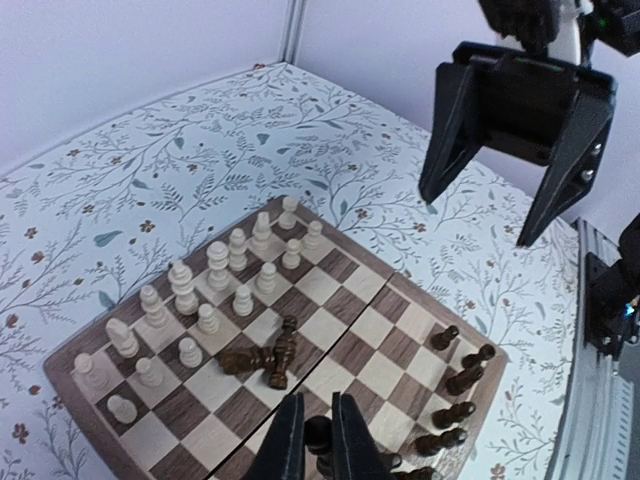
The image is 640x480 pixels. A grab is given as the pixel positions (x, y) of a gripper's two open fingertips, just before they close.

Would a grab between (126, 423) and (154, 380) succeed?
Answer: No

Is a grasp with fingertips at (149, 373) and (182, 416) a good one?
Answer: No

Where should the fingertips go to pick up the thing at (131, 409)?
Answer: [[111, 433], [139, 391]]

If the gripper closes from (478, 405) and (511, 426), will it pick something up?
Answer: No

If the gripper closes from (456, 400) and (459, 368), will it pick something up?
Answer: Yes

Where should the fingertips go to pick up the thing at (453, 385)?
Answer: [[447, 365], [469, 404]]

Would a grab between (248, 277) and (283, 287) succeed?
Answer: Yes

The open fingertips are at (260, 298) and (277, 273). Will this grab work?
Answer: Yes

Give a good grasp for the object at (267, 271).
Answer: [[244, 280], [286, 286]]

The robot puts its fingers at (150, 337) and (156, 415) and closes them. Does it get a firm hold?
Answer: No

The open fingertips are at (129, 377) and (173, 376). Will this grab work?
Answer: Yes

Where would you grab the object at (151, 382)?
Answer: [[131, 389], [172, 361]]

